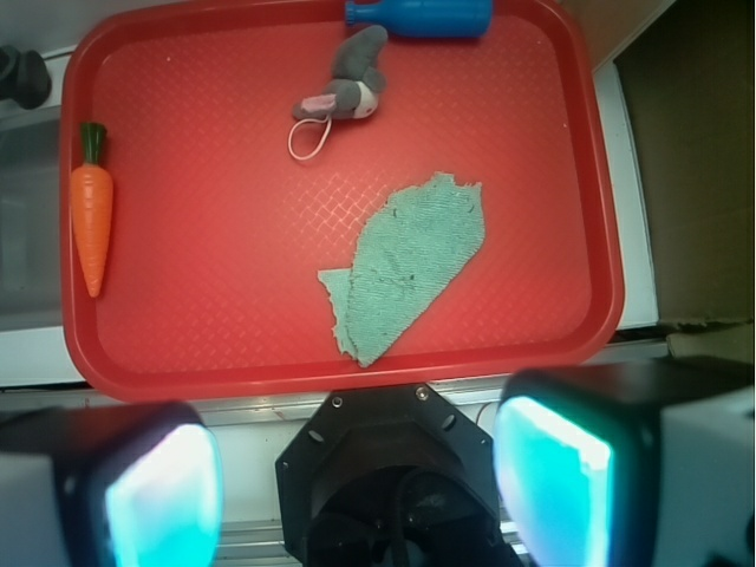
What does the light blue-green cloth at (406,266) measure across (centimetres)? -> 7.3 centimetres
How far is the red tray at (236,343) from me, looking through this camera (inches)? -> 11.2 inches
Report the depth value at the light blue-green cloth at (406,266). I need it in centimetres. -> 28.2 centimetres
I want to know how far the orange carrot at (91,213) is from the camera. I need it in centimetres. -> 27.6 centimetres
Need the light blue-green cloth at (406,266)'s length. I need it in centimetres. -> 14.8 centimetres
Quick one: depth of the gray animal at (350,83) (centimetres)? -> 26.4 centimetres
